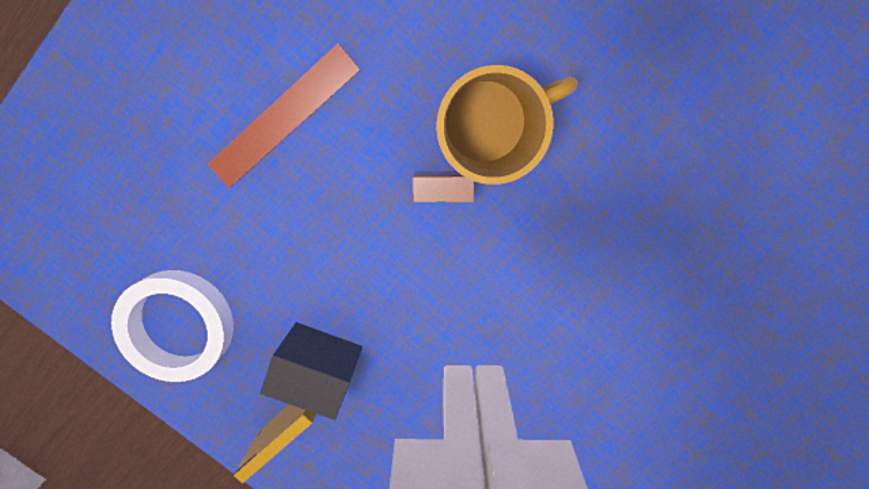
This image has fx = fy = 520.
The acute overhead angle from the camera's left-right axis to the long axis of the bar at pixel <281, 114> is 40 deg.
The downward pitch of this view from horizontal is 75 deg.
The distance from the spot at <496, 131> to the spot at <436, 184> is 0.072 m.
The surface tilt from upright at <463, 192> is 90 deg.
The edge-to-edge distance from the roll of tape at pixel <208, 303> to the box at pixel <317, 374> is 0.054 m.
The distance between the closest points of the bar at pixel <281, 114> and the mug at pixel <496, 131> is 0.077 m.
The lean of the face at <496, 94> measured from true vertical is 90 deg.
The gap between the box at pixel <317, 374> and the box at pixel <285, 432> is 0.007 m.
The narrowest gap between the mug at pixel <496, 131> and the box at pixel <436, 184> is 0.006 m.
